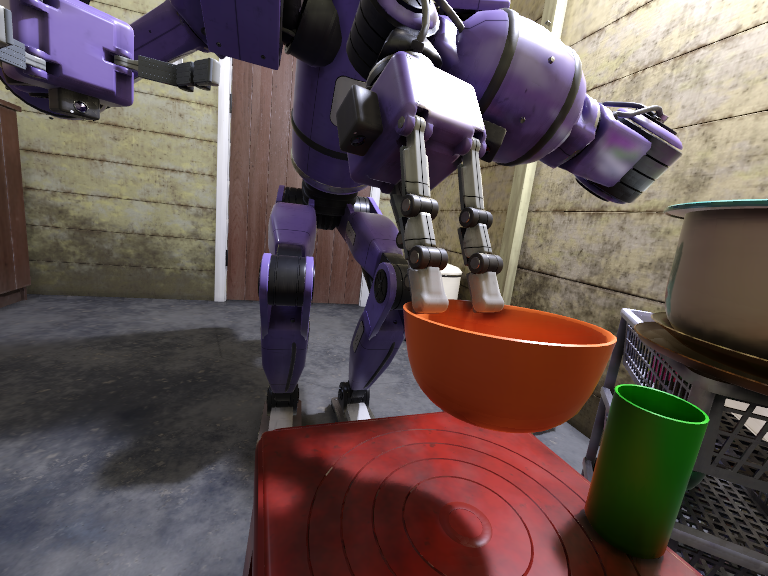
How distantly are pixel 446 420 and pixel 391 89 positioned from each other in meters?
0.294

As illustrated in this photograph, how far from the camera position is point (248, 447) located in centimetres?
79.0

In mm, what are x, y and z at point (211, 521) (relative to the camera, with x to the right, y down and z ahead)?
(-302, 409, 597)

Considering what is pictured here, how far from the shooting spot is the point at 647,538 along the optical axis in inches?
8.15

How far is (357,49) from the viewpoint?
30.6 cm

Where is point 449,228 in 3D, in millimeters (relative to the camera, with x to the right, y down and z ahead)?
(356, -323, 1850)

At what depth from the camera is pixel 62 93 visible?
326 mm

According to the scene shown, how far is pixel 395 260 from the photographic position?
69.9 centimetres

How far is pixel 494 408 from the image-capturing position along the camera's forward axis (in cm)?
15.9

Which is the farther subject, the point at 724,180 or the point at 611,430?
the point at 724,180

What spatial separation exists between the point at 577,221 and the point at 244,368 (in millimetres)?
1191

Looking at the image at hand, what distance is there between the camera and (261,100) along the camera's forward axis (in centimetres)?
179.3

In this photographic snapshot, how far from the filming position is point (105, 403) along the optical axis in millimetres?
892

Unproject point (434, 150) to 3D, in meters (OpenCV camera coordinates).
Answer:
(0.038, -0.103, 0.255)

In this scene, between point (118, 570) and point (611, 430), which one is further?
point (118, 570)

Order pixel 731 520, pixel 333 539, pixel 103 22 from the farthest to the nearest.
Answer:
pixel 731 520, pixel 103 22, pixel 333 539

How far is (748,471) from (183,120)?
2190 millimetres

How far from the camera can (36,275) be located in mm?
1671

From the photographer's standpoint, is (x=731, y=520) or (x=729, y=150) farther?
(x=729, y=150)

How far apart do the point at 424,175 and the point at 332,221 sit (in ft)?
2.472

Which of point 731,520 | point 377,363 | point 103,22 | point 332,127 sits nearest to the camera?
point 103,22

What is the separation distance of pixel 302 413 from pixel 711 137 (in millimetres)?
1176

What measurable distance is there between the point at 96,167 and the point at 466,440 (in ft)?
6.932
